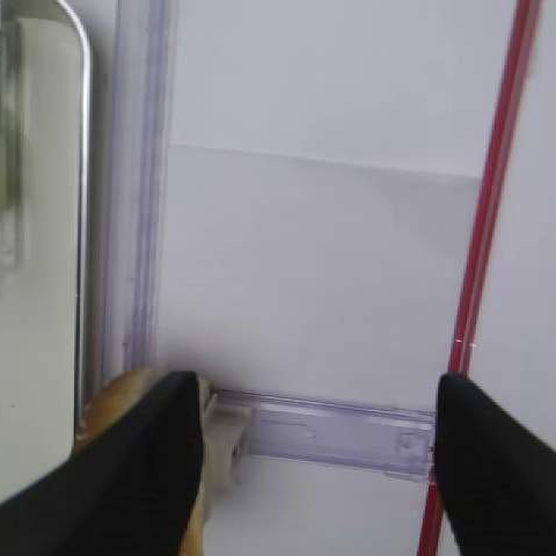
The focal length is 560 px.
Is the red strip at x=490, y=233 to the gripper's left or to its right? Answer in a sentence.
To line up with the red strip at x=490, y=233, the gripper must shift right.

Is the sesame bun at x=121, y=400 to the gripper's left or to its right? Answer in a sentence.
To line up with the sesame bun at x=121, y=400, the gripper must shift left.

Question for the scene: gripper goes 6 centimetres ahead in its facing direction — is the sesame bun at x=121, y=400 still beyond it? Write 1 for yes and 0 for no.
1

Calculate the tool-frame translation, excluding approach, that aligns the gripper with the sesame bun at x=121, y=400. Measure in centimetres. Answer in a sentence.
The in-plane displacement from the gripper axis to the sesame bun at x=121, y=400 amounts to 8 centimetres to the left and 7 centimetres down.

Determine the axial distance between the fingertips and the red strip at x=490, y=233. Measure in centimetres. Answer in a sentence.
Ignoring sideways offset, the red strip at x=490, y=233 is ahead of the fingertips along the gripper's axis by 16 centimetres.

